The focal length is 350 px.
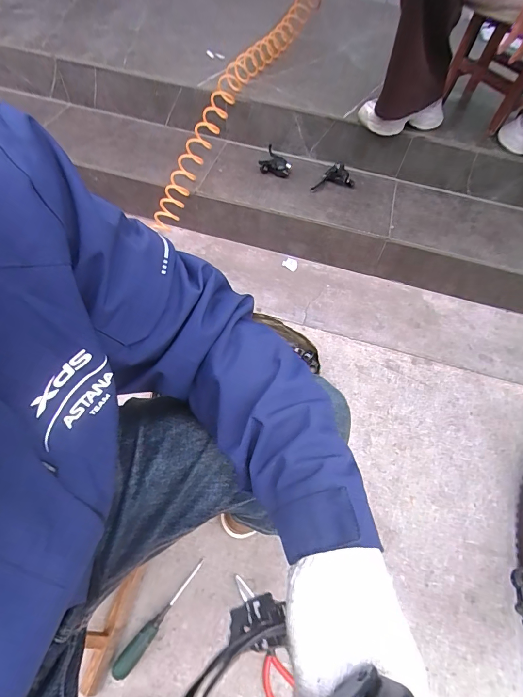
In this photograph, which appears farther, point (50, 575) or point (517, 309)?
point (517, 309)

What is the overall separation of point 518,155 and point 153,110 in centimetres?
111.9

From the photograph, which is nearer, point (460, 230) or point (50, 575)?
point (50, 575)

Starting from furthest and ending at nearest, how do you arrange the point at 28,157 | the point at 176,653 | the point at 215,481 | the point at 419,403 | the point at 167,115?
the point at 167,115
the point at 419,403
the point at 176,653
the point at 215,481
the point at 28,157

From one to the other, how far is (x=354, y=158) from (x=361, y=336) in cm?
54.3

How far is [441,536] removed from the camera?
0.766 metres

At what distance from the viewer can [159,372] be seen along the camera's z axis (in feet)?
1.039

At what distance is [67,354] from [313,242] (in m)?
0.966

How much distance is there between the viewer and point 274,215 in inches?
42.23

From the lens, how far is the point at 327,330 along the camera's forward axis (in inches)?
40.12

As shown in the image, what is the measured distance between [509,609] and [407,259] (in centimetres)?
84.2

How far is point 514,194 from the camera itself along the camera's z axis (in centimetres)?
96.8

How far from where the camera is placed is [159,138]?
1186 mm

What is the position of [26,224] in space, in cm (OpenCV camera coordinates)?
(-13.4, -7.1, 20.2)

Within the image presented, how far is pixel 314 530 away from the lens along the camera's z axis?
0.233 metres

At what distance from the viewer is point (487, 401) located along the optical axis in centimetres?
90.9

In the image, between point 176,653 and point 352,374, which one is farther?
point 352,374

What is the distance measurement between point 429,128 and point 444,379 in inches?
26.03

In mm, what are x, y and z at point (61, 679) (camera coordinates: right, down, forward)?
(-199, 330, 352)

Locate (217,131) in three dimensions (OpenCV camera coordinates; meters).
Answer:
(-0.142, -0.695, 1.127)

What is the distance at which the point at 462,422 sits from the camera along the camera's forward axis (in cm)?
88.7

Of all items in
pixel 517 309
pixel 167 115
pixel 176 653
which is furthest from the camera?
pixel 167 115

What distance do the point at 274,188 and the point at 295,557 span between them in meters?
1.119
